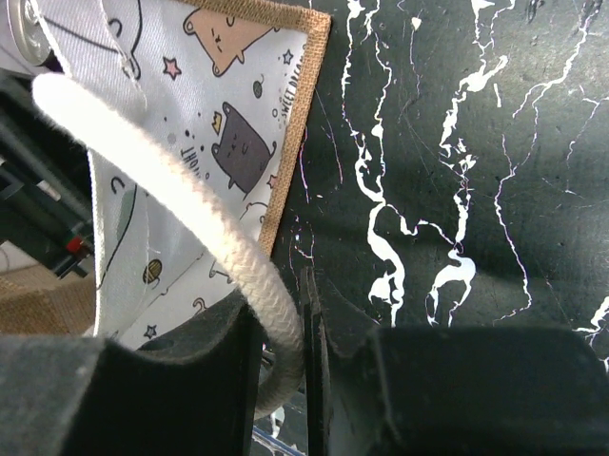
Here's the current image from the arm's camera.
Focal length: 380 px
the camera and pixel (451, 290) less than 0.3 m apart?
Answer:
yes
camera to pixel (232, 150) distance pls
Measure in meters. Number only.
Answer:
0.202
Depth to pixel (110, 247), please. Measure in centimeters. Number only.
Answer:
13.7
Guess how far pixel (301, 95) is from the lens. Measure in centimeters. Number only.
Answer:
23.3
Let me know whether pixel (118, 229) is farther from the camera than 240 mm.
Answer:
no
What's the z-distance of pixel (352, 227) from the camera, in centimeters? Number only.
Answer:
23.8
